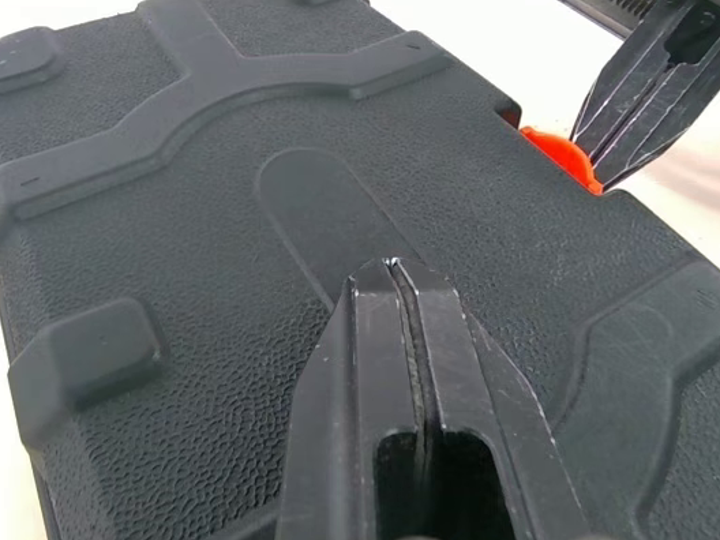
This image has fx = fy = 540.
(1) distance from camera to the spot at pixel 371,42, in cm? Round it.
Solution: about 17 centimeters
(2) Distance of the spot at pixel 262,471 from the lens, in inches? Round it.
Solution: about 4 inches
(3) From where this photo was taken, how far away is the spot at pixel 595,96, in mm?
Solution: about 160 millimeters
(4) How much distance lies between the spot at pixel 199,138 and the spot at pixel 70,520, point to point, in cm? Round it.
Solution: about 9 centimeters
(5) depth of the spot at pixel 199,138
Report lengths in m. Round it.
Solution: about 0.14 meters
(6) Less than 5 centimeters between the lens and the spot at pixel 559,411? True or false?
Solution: false
